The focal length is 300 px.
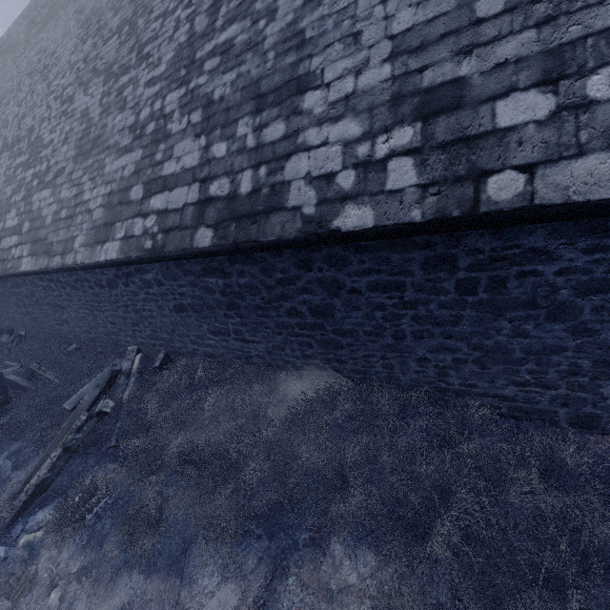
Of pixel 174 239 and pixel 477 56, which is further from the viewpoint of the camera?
pixel 174 239

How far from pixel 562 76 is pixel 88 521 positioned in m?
7.16

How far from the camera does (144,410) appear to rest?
576 cm

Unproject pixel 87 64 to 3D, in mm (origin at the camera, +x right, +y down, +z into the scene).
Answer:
(-5079, -5613, 7113)

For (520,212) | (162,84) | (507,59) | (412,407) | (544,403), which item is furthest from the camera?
(162,84)

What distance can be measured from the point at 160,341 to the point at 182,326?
1.25 m

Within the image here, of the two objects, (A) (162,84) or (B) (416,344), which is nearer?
(B) (416,344)

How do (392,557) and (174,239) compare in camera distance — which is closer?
(392,557)

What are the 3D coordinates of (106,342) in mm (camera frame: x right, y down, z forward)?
(-5299, 1004, 8133)

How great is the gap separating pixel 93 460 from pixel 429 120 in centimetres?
716

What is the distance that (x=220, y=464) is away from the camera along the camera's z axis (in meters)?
4.17

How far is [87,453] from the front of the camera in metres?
5.67

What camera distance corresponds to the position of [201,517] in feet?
12.1

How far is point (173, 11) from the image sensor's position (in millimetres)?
5344

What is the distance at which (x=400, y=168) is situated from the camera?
8.82 feet

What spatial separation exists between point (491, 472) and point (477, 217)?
2.64m

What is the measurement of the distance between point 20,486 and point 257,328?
5.02 metres

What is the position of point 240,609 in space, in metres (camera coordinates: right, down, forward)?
(-0.66, 3.11, 3.11)

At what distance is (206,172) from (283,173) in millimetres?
1309

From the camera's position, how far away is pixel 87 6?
7.88 m

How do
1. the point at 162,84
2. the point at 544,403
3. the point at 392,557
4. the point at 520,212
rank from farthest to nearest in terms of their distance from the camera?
1. the point at 162,84
2. the point at 544,403
3. the point at 392,557
4. the point at 520,212

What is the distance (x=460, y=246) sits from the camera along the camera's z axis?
8.91ft

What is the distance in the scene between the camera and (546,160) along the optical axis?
2146mm
